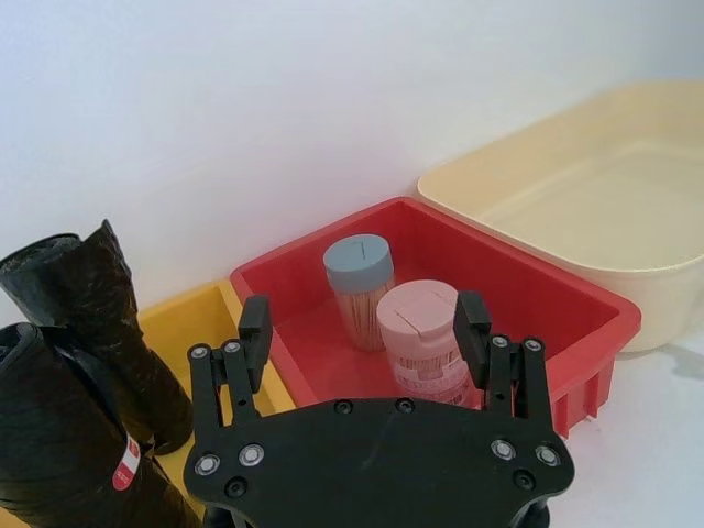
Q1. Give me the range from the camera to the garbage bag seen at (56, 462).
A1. The distance between the lens and the garbage bag seen at (56, 462) is 16 centimetres.

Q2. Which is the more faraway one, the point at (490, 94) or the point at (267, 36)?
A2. In this photo, of the point at (490, 94) and the point at (267, 36), the more distant one is the point at (490, 94).

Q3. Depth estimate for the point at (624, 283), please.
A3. The z-distance from the camera to the point at (624, 283) is 25 centimetres.

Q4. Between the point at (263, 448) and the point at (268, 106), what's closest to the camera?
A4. Checking the point at (263, 448) against the point at (268, 106), the one with less depth is the point at (263, 448).

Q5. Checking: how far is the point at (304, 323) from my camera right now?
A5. From the viewpoint of this photo, the point at (304, 323) is 40 centimetres away.

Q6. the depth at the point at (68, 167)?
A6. The distance between the lens and the point at (68, 167) is 30 centimetres.

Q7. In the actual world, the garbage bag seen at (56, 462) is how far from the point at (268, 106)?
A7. Taking depth into account, the garbage bag seen at (56, 462) and the point at (268, 106) are 28 centimetres apart.

